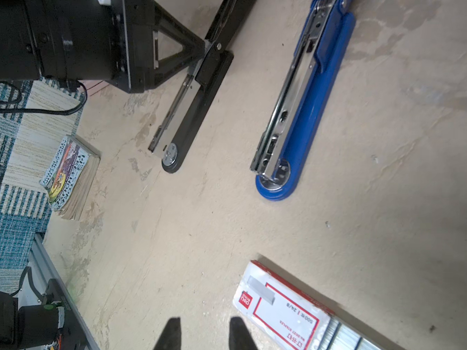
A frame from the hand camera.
Which direction, right or left, takes the gripper farther from the white staple box @ (279, 319)?
=> left
To bring the blue stapler @ (304, 102) into line with the stationary gripper, toward which side of the picture should it be moved?
=> left
From the blue stapler @ (304, 102), which vertical direction in the image leads to the white staple box @ (279, 319)? Say up or down.
=> down
